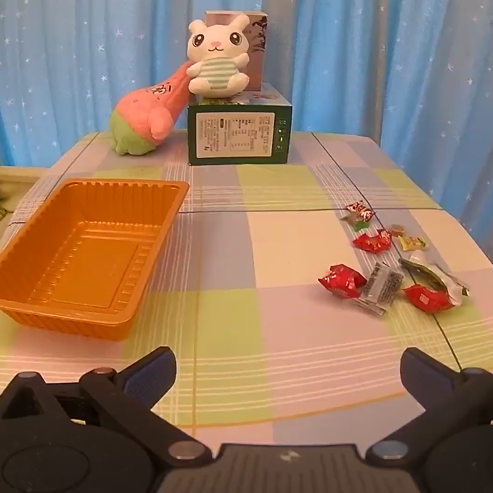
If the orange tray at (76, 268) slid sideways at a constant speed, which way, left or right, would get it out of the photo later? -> right
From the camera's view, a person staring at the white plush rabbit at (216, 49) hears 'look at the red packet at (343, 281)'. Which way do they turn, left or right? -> right
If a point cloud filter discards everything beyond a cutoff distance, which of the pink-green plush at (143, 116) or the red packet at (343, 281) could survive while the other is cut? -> the red packet
